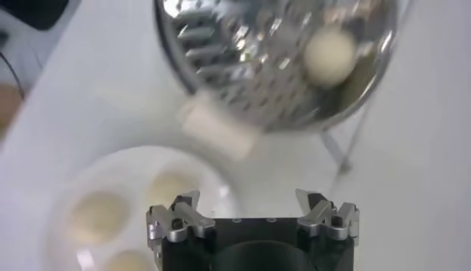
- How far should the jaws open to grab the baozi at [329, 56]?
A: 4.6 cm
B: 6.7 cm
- B
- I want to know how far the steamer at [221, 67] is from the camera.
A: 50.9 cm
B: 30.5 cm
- B
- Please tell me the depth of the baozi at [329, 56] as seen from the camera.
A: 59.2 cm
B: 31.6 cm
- B
